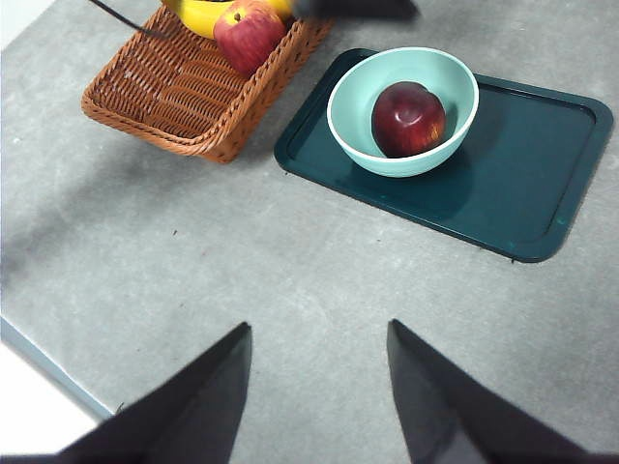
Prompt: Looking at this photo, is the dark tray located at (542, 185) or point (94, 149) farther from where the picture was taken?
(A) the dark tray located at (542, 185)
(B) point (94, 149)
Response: B

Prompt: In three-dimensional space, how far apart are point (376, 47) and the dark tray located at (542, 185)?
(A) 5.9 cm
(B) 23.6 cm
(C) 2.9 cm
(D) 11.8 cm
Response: B

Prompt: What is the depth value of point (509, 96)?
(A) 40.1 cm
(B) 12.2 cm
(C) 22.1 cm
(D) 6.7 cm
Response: A

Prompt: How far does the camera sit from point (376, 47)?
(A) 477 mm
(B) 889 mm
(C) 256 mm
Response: A

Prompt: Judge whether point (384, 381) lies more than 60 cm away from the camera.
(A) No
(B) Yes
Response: A

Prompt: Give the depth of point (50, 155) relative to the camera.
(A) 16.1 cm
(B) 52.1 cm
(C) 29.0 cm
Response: B

